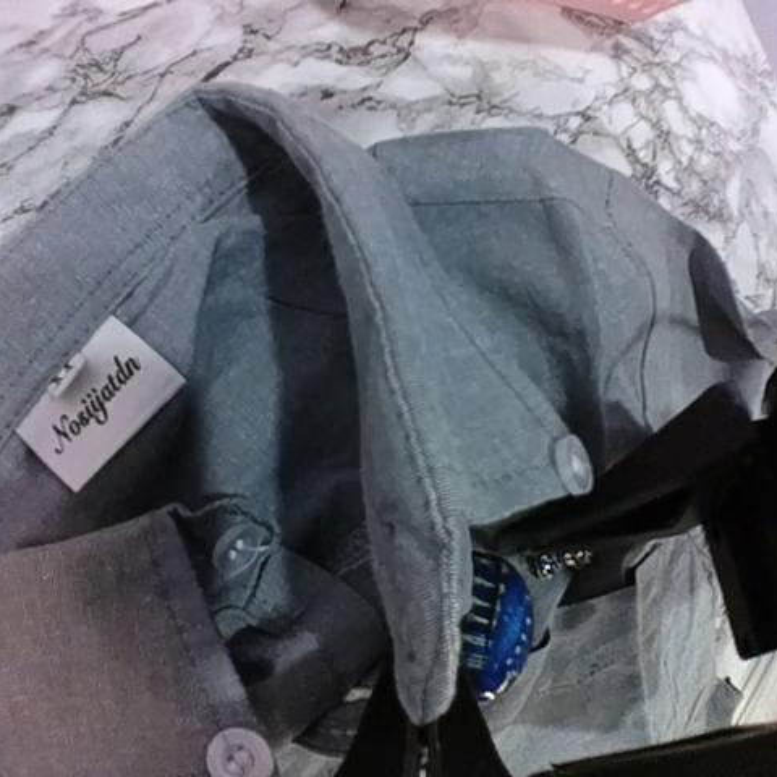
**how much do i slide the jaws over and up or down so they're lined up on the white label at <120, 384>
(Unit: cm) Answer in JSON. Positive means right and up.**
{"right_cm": -6.1, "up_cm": 4.4}

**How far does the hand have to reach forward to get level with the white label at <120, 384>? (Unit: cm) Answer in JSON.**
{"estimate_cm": 2.9}

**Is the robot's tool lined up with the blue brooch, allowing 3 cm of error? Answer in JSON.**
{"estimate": false}

